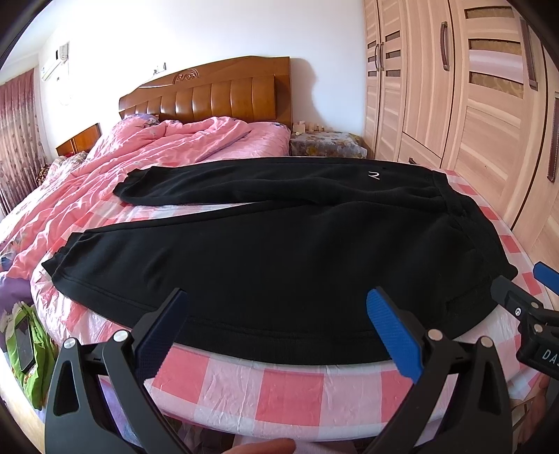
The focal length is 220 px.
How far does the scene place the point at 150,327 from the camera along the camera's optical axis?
73 mm

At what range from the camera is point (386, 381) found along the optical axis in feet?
0.491

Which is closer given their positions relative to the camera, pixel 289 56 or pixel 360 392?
pixel 360 392

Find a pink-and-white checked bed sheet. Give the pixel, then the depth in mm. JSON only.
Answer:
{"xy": [290, 388], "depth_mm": 160}

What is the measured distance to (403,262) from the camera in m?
0.246

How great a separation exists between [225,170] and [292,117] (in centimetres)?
142.4

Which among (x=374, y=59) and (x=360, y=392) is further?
(x=374, y=59)

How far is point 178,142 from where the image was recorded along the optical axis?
1.076 metres

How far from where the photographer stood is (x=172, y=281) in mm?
254

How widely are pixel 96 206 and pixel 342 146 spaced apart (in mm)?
1424

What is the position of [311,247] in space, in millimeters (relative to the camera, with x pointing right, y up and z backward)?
(44, -22, -284)

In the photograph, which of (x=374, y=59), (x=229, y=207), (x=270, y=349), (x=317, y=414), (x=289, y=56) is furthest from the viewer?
(x=289, y=56)

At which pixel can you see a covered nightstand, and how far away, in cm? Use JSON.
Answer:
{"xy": [325, 145], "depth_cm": 138.9}

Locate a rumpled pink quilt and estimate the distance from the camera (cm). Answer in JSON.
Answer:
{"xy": [115, 175], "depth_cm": 66.1}

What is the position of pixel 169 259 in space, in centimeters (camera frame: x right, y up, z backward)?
(-15.7, -4.2, -28.5)

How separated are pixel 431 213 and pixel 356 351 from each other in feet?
0.940

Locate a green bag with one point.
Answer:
[24, 335]

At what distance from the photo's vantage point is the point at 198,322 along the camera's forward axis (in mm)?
211

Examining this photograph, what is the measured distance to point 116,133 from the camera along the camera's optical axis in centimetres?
118.4

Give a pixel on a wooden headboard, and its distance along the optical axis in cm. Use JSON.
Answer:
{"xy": [210, 94], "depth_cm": 144.0}

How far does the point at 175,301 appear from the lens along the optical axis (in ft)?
0.315

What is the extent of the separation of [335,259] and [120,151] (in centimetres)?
135.0
